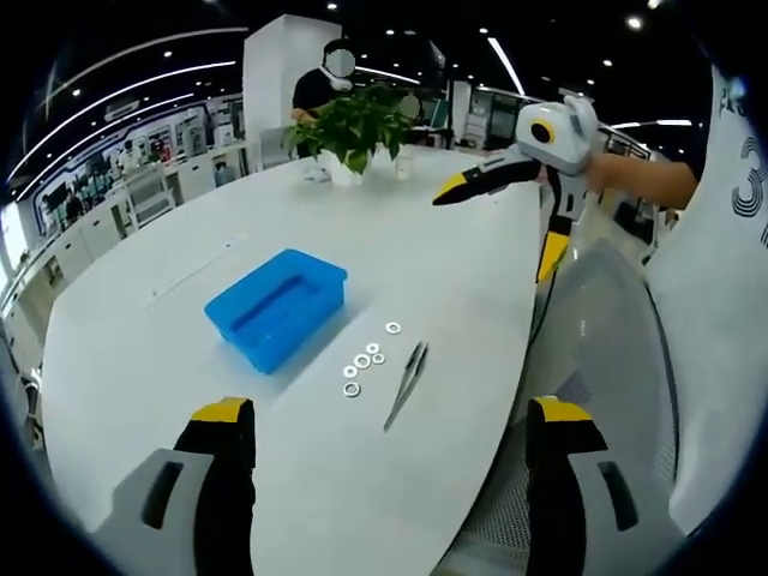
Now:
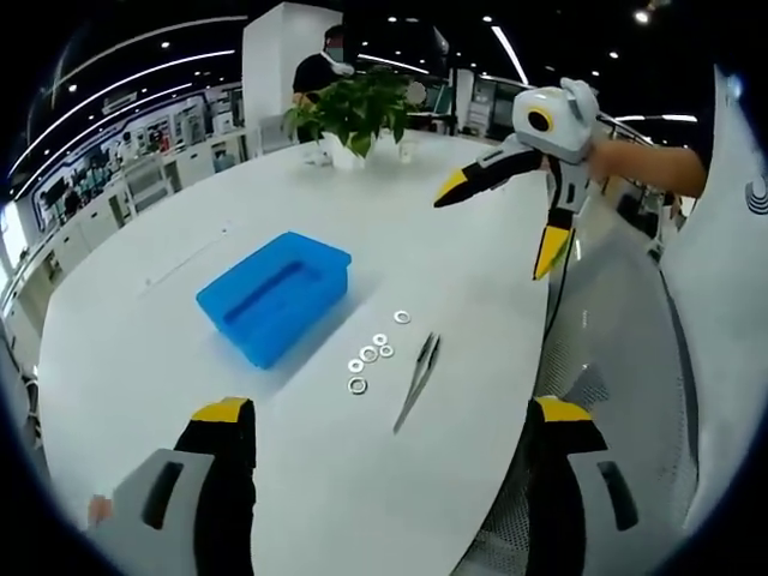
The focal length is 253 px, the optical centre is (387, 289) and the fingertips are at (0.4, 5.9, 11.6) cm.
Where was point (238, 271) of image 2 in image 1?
[243, 285]
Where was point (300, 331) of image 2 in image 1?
[300, 340]
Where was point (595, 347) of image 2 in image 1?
[579, 352]
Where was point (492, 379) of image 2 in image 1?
[476, 385]
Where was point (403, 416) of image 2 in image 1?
[392, 418]
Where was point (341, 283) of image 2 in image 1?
[338, 296]
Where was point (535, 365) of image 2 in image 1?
[519, 371]
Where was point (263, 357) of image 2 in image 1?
[267, 363]
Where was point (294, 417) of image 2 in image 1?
[294, 417]
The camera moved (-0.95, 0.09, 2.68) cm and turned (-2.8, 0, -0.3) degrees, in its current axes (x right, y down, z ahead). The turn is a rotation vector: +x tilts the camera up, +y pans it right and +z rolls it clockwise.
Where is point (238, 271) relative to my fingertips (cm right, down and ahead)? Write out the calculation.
Match in image 1: (243, 285)
Lens distortion: too large to triangulate
Depth by eye: about 28.3 cm
Right of the camera: about -19.1 cm
Down from the camera: about -2.2 cm
Offset = (right, down, depth) - fingertips = (-19.1, -2.2, 28.3) - (0.4, 5.9, 11.6) = (-19.5, -8.1, 16.7) cm
Between the fingers? no
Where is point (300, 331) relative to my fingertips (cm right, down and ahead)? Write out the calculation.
Match in image 1: (300, 340)
Lens distortion: small
With the camera's turn undone = (300, 340) rotated by (2.8, 0, 0.3) degrees = (301, 327)
Disparity in y = 327 - 331 = -4 px, too small to triangulate
Depth by eye: about 26.7 cm
Right of the camera: about -9.7 cm
Down from the camera: about 4.7 cm
Offset = (right, down, depth) - fingertips = (-9.7, 4.7, 26.7) - (0.4, 5.9, 11.6) = (-10.1, -1.2, 15.1) cm
Between the fingers? no
